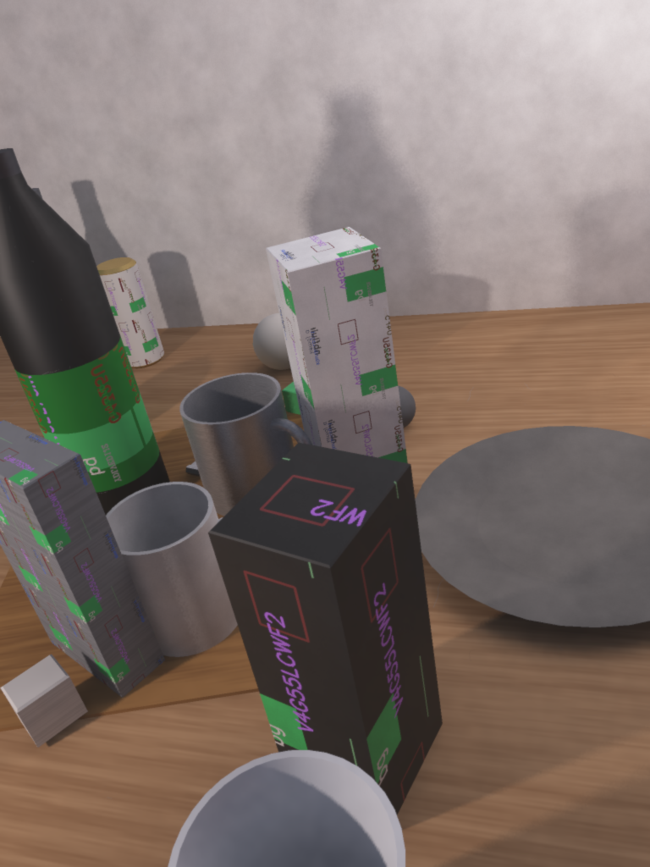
If you measured straight from the can at (131,311) to the box at (340,342) with a ruler, what would you get (meters)? Roughly is fine. 0.45 metres
Distance of the box at (340,342) from the lens (meters)? Roughly is fine. 0.53 metres
Range to the can at (131,311) (meters)? Roughly is fine. 0.89 metres
